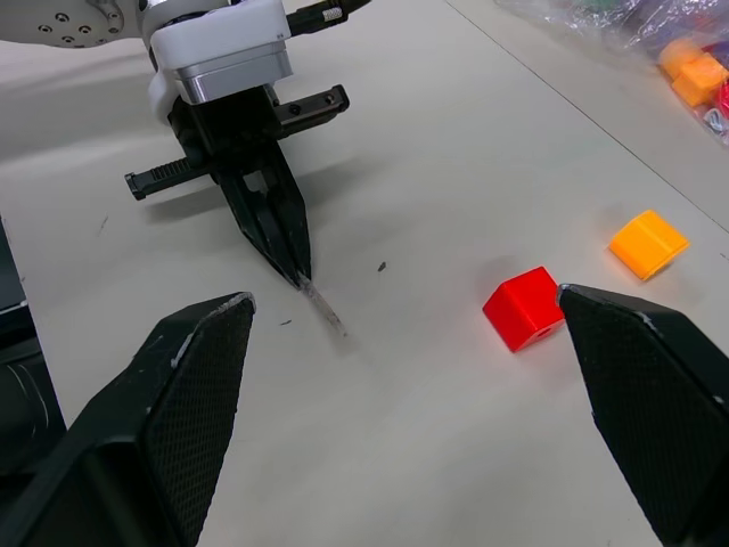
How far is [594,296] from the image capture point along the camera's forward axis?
8.9cm

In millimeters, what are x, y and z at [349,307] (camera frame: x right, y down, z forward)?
(-8, 20, 235)

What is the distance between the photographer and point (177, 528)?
63 mm

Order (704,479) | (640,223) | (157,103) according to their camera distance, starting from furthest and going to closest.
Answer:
(640,223) → (157,103) → (704,479)

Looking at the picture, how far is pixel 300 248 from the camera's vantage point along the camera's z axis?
0.234 m

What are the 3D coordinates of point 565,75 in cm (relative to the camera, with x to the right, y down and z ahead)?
(17.9, -17.3, 39.5)

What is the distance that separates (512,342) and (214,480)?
18.3cm

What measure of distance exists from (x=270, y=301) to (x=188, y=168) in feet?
0.259

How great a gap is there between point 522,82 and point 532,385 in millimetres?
275

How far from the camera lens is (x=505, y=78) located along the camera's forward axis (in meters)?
0.382

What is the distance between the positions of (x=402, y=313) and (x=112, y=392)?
18.5 centimetres

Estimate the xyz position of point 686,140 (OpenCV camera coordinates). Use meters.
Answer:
(0.267, -0.107, 0.367)

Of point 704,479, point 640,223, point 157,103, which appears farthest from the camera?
point 640,223

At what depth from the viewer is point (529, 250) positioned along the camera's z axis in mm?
274

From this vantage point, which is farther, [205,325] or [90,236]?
[90,236]

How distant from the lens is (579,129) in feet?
1.165

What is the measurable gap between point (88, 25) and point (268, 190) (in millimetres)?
123

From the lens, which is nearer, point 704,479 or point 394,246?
point 704,479

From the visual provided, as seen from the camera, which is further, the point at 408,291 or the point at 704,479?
the point at 408,291

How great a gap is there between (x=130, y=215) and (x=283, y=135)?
10.0 centimetres

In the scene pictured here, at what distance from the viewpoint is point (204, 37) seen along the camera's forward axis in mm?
153

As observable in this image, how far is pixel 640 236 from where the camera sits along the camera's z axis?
10.23 inches

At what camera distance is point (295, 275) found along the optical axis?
233 millimetres
